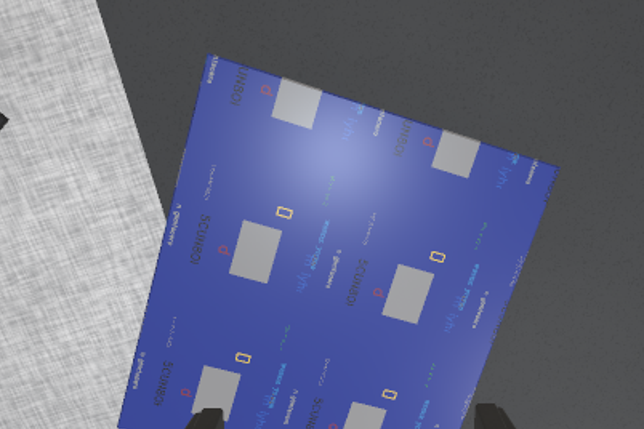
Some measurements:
1. Is the target, the spot at (266,44), left or right of where the fingers are?
Left, no doubt.
2. Tell me whether the jaws would still fall short of the box at (329,280) once pushed 0.2 metres along their axis. Yes or no?
No.
3. Please give the horizontal and the vertical move that line up the jaws with the box at (329,280).
The move is 0.009 metres to the left and 0.015 metres up.
4. If I want the fingers aimed exactly at the spot at (199,152), how do I shift them without going forward?
That's 0.059 metres to the left and 0.070 metres up.
5. To point my fingers straight at the spot at (266,44), up or down in my image?
Up from the camera's view.
6. How far ahead, along the approach direction, is the spot at (266,44) from the gripper fingers?
0.132 metres from the fingertips.
